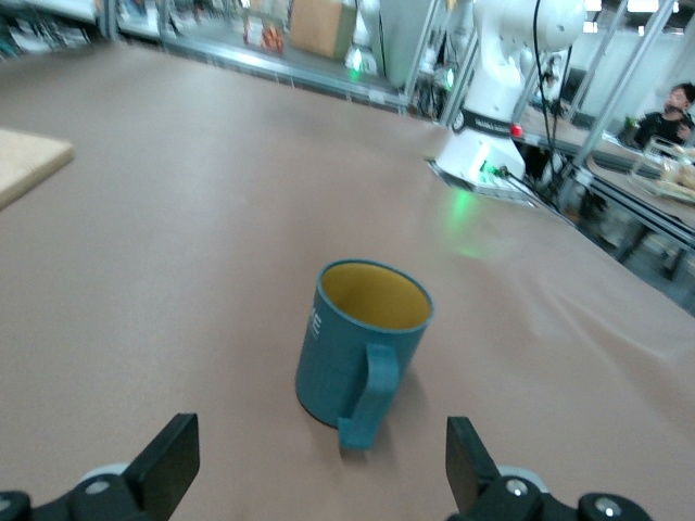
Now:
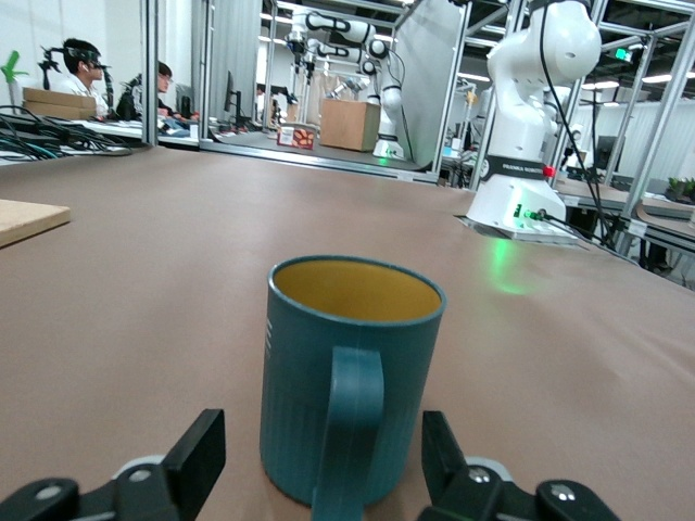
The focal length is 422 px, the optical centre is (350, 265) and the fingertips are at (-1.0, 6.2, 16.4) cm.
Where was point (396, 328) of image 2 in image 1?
[406, 330]
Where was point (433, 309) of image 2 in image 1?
[426, 317]
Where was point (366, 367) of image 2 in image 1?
[387, 358]
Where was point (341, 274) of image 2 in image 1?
[358, 270]
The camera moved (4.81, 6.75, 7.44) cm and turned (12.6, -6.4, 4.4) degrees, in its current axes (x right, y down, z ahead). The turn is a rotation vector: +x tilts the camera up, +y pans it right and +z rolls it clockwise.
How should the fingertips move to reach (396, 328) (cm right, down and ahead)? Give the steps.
In image 1: (406, 330)
Lens distortion: small
Corrected for the turn = (406, 330) rotated by (-12.6, 6.4, -4.4) degrees = (469, 426)
Disparity in y = 426 - 328 = 98 px
Pixels from centre = 426 - 265 = 161 px
Depth = (focal length · move down - pixels from centre · move ahead) / disparity = (422 · 6.75 - 161 · 7.44) / 98 = (2848.5 - 1197.84) / 98 = 1650.66 / 98 = 16.8 cm
Right of the camera = (x - centre x) · depth / focal length = (396 - 350) · 16.8 / 422 = 1.8 cm
Down from the camera = (y - centre y) · depth / focal length = (328 - 265) · 16.8 / 422 = 2.5 cm
Offset = (right, down, depth) - fingertips = (1.8, 2.5, 16.8) - (-1.0, 6.2, 16.4) = (2.8, -3.7, 0.4) cm
Between the fingers? no
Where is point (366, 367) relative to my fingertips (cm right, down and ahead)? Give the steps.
In image 1: (387, 358)
Lens distortion: small
Corrected for the turn = (387, 358) rotated by (-12.6, 6.4, -4.4) degrees = (452, 459)
Disparity in y = 459 - 367 = 92 px
Pixels from centre = 459 - 265 = 194 px
Depth = (focal length · move down - pixels from centre · move ahead) / disparity = (422 · 6.75 - 194 · 7.44) / 92 = (2848.5 - 1443.36) / 92 = 1405.14 / 92 = 15.3 cm
Right of the camera = (x - centre x) · depth / focal length = (366 - 350) · 15.3 / 422 = 0.6 cm
Down from the camera = (y - centre y) · depth / focal length = (367 - 265) · 15.3 / 422 = 3.7 cm
Offset = (right, down, depth) - fingertips = (0.6, 3.7, 15.3) - (-1.0, 6.2, 16.4) = (1.6, -2.5, -1.1) cm
Between the fingers? no
